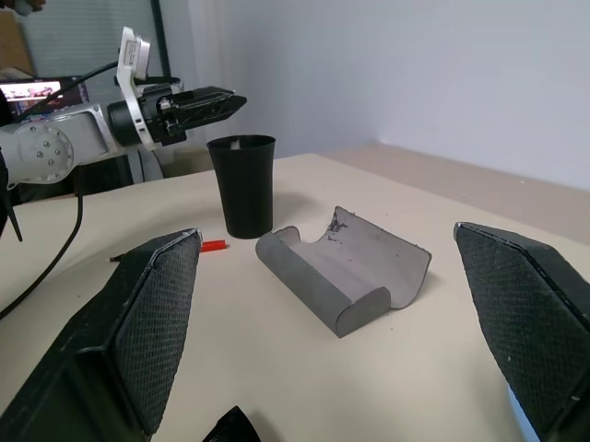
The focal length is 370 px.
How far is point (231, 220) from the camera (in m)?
0.441
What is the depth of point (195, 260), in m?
0.100
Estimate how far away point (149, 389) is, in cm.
6.7
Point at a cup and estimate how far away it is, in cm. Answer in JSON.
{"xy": [253, 179], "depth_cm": 41.7}
